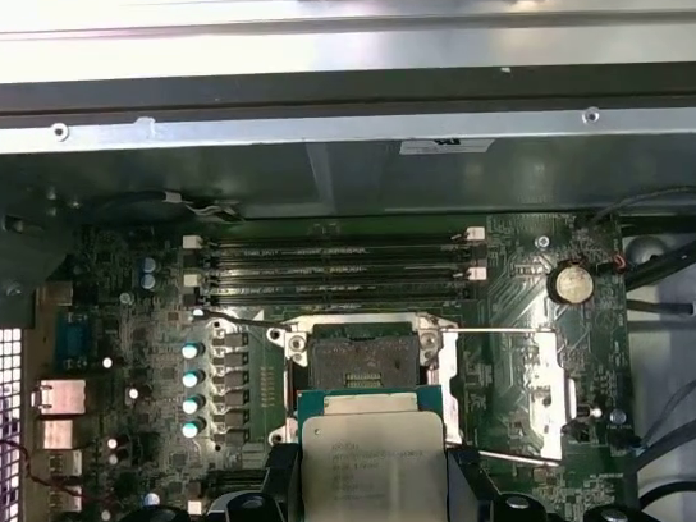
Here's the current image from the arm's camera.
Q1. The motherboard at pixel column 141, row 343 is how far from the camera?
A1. Somewhere near 27.4 centimeters.

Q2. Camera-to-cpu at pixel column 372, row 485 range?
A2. Maybe 14.8 centimeters.

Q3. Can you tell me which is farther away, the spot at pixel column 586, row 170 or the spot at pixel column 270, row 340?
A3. Looks like the spot at pixel column 270, row 340.

